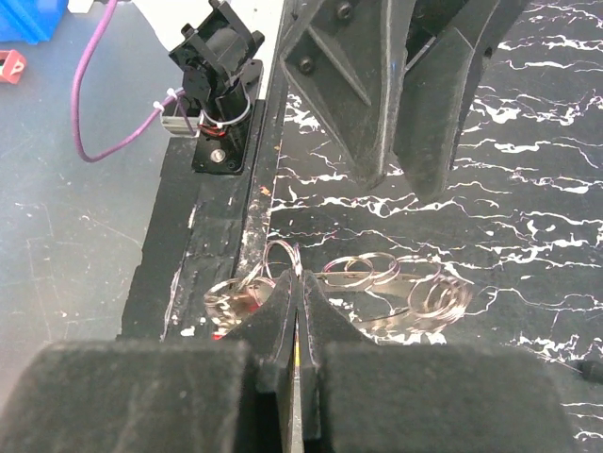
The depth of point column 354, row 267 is 0.418 m.
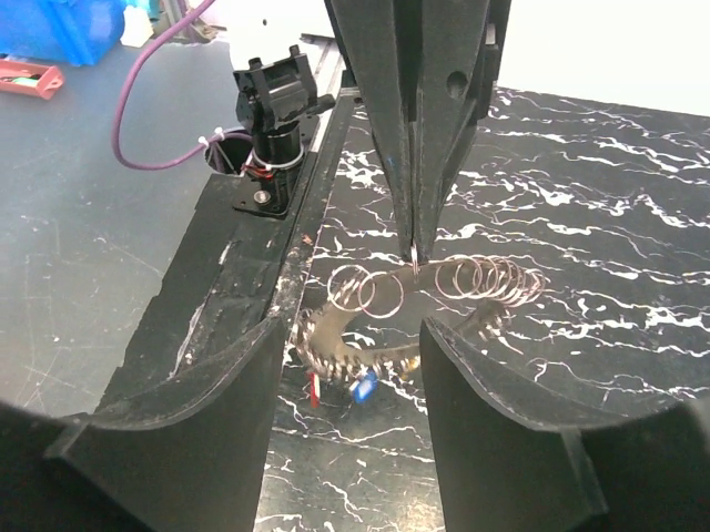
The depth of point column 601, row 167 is 0.604 m.
